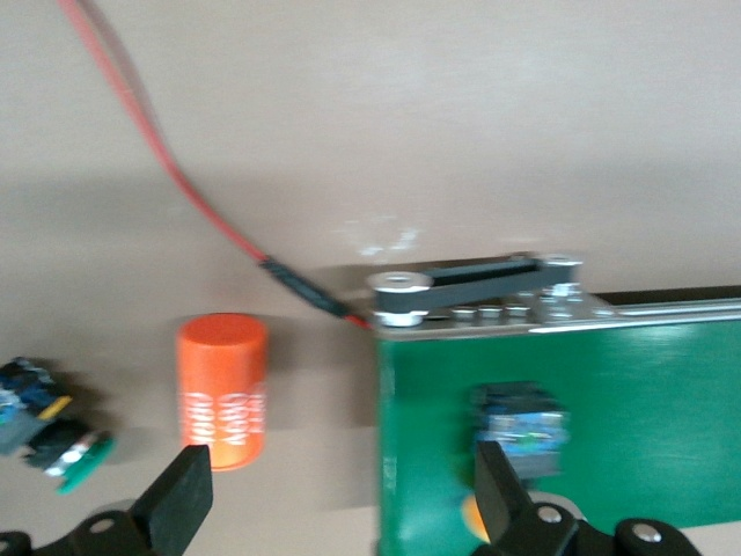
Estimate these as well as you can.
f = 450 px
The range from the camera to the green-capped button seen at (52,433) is 25.8 cm.
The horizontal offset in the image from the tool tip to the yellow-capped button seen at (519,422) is 8.7 cm right.
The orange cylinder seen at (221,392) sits 10.6 cm from the gripper's fingertips.
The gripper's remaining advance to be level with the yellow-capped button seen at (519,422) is 7.2 cm.
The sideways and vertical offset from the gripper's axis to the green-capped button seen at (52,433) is 17.7 cm left and 3.3 cm down.
